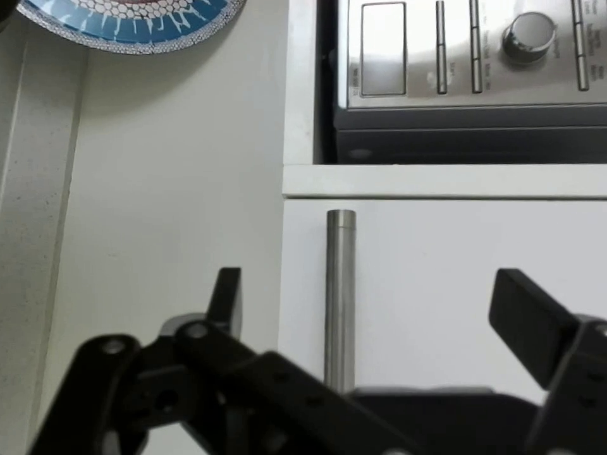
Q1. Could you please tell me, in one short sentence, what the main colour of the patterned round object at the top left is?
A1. It is mainly blue.

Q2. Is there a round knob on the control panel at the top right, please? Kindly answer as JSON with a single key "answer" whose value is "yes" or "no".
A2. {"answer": "yes"}

Q3. Is pixel (427, 122) nearer the camera than the silver handle located at (340, 297), or is it the reverse?
A3. the silver handle located at (340, 297)

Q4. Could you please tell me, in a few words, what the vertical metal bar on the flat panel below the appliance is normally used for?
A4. Pulling it open

Q5. the depth at the spot located at (154, 157)?
A5. 0.691 m

